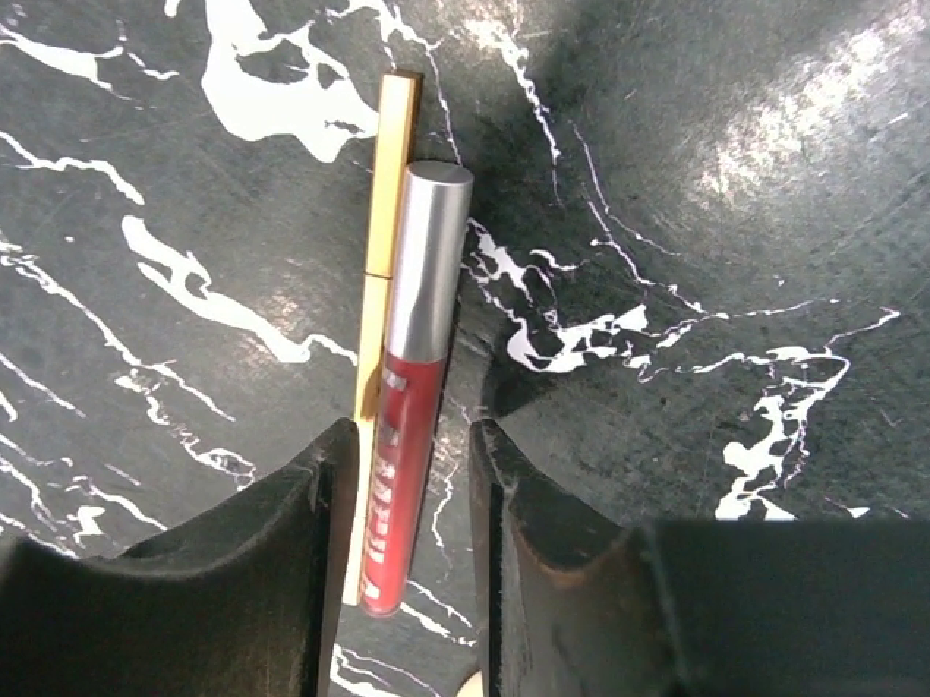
- What's the distance from my viewpoint to the slim gold stick in inches? Just the number.
= 4.5
- Please work out how wide the red lip gloss tube is. Answer in inches. Just the number.
= 0.5
- What's the z-distance of the red lip gloss tube from the camera in inches? Just the number.
= 4.7
